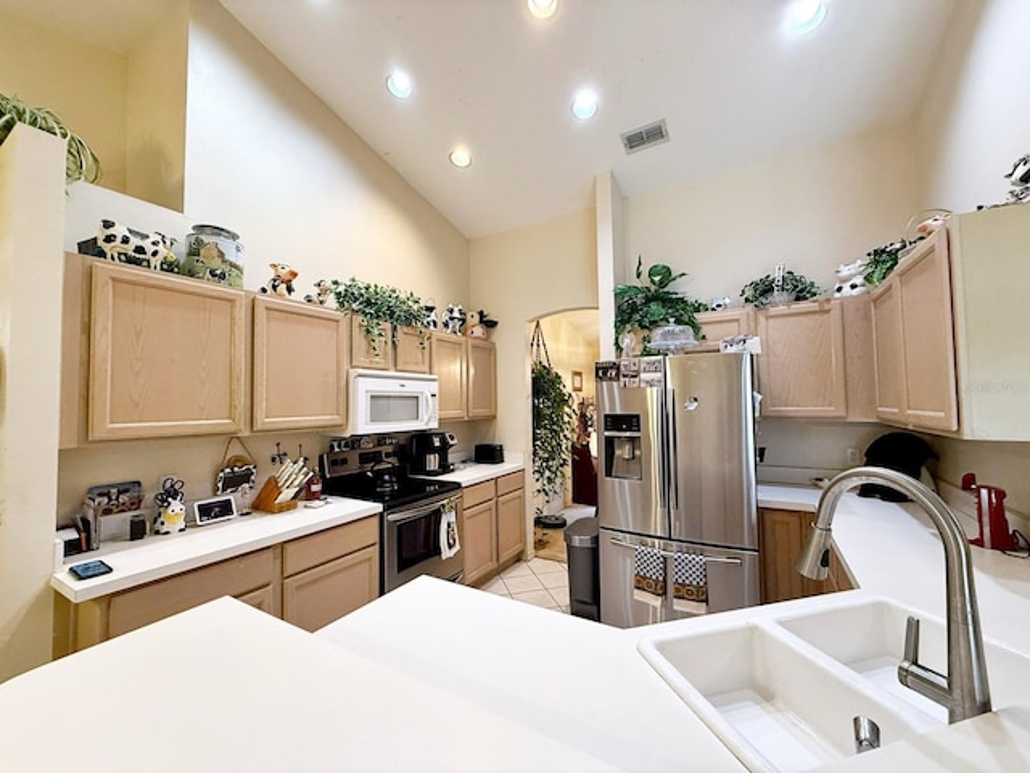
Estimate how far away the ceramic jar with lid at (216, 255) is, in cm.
215.6
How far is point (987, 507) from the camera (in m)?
1.600
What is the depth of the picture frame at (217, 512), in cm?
222.2
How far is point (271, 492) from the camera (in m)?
2.449
